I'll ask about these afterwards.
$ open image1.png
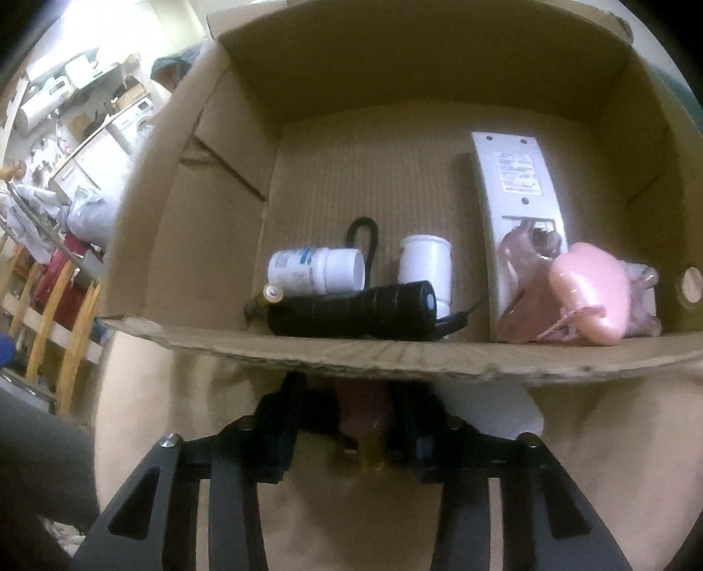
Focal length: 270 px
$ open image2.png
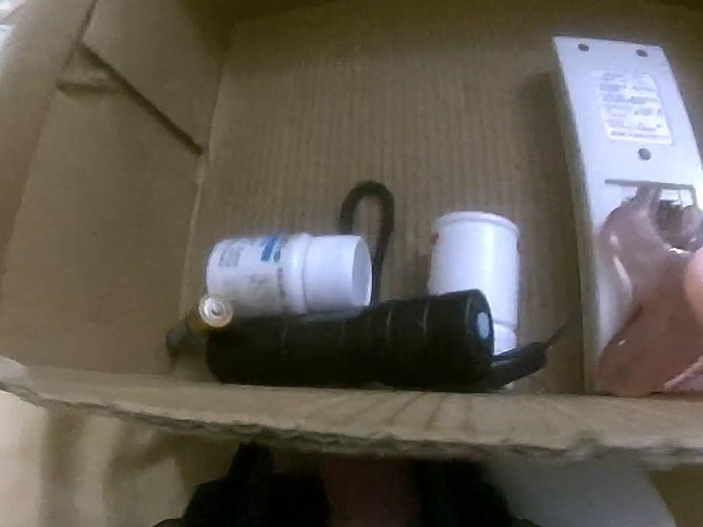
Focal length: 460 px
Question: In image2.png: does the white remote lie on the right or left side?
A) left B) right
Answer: B

